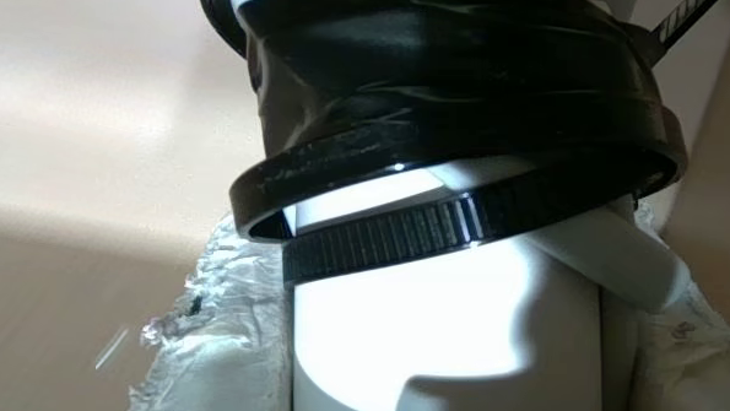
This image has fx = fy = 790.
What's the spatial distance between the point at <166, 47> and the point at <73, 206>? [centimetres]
I'd say 7.9 cm.
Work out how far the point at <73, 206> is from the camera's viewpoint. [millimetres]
I'd say 310 mm.
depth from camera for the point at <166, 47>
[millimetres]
It's 276 mm away.
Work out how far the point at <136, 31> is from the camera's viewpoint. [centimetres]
I'd say 27.6 cm.
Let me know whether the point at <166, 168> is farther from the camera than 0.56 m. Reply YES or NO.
NO
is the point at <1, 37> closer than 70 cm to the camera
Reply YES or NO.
YES
